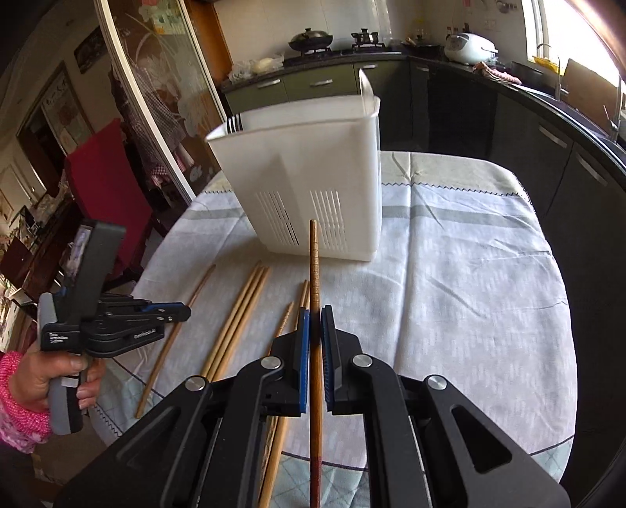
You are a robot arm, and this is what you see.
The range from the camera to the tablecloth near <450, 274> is 22cm.
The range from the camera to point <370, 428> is 5cm.
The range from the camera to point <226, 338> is 23cm.
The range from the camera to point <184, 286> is 29cm.
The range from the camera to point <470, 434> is 4cm.
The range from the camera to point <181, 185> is 82cm.
